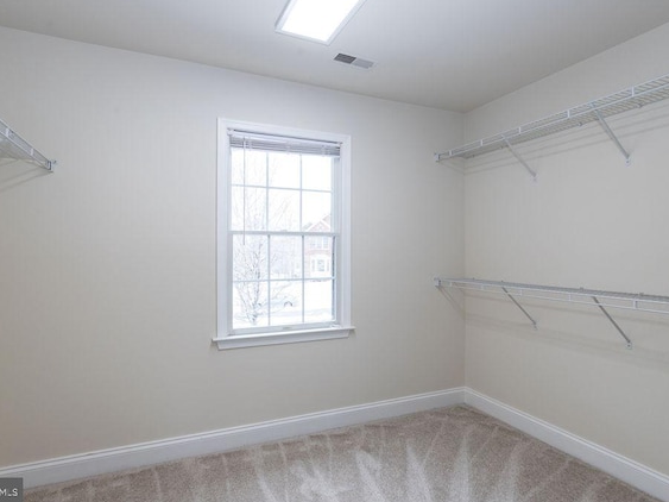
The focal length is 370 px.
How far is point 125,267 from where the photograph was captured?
2198 millimetres

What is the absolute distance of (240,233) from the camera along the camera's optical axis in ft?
8.29

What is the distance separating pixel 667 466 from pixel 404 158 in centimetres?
249

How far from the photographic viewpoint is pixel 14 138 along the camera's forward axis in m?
1.64

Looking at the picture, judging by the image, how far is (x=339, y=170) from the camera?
9.31 feet

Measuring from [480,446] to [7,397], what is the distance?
2.91m

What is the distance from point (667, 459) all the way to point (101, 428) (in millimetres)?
3172

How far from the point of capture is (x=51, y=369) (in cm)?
204

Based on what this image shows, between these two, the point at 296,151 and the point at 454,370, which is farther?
the point at 454,370

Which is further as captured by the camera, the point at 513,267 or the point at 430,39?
the point at 513,267

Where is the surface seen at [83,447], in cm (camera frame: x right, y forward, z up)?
(-148, 210, -116)

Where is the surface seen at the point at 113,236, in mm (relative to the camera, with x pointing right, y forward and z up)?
(-1349, 2174, 91)

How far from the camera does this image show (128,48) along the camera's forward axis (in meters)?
2.17

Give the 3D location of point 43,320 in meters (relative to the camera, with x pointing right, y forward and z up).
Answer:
(-1.67, 2.03, -0.40)

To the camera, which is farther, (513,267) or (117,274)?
(513,267)

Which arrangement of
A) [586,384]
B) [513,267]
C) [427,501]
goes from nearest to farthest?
[427,501] < [586,384] < [513,267]

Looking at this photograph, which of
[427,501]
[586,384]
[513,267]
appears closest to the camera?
[427,501]

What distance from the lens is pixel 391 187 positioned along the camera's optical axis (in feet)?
9.88

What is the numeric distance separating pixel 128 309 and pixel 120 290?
0.13 meters

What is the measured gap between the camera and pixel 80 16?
186cm

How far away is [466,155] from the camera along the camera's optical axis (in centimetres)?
325

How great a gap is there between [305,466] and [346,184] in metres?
1.94

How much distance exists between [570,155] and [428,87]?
1091mm
